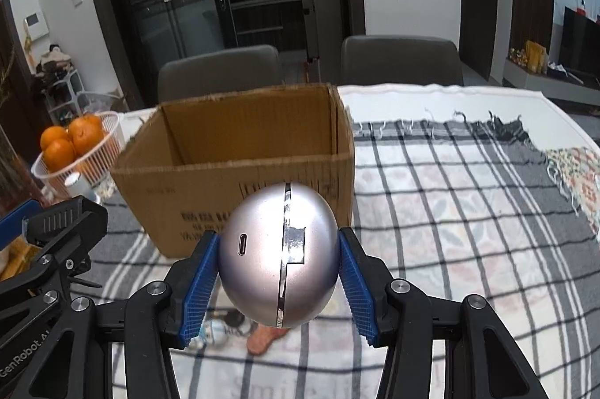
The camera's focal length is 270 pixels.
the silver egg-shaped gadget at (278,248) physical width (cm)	4.8
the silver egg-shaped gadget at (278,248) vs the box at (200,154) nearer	silver egg-shaped gadget
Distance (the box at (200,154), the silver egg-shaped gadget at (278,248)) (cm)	31.4
